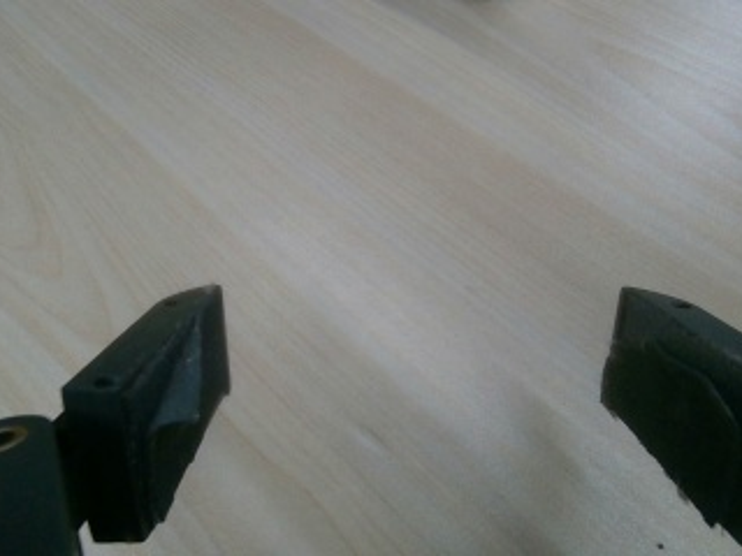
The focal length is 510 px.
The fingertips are 2.7cm off the table.
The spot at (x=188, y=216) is 0.0cm above the table.
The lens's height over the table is 13.0cm.
